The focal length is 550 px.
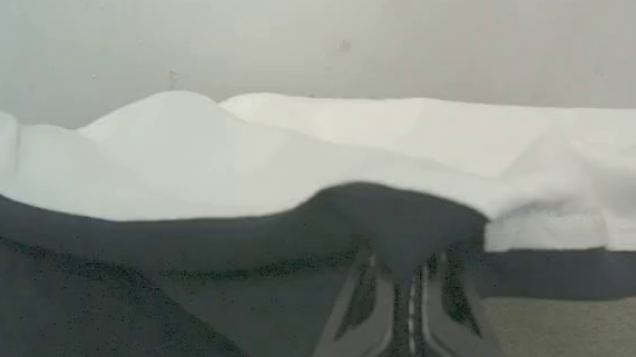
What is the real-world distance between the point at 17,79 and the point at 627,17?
0.504 metres

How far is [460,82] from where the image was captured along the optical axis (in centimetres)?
47.4

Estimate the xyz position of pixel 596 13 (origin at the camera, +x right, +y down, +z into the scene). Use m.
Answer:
(0.257, -0.155, 0.473)

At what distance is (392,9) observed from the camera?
41.5cm

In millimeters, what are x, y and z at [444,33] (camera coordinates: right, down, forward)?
(103, -119, 440)

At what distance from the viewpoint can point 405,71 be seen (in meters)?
0.452

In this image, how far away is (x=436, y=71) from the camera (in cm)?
46.0

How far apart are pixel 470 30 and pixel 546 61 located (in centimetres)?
9.9

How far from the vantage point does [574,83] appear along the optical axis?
0.519m

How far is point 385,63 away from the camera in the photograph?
44.2cm

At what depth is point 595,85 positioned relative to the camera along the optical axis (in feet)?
1.734

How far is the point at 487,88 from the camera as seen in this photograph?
19.23 inches

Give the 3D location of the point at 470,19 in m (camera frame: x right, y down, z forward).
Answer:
(0.125, -0.132, 0.439)

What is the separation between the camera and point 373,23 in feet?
1.371
